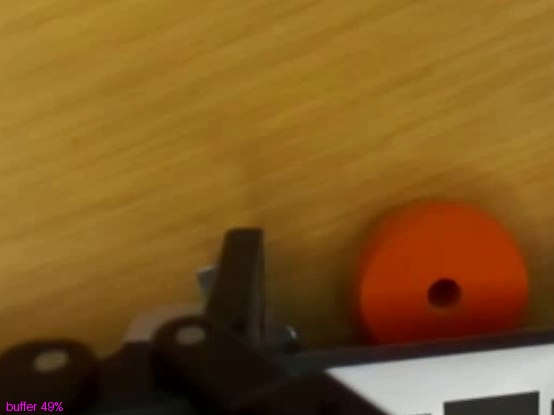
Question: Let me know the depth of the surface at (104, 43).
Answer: 15.6 cm

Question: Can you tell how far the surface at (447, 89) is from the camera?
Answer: 16.0 cm

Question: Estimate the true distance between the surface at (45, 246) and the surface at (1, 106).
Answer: 3.1 cm

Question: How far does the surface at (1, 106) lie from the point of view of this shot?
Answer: 16.0 cm

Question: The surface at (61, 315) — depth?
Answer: 17.4 cm

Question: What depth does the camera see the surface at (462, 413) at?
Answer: 16.1 cm

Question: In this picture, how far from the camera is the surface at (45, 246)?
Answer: 16.9 cm

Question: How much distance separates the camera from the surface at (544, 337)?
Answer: 15.8 cm

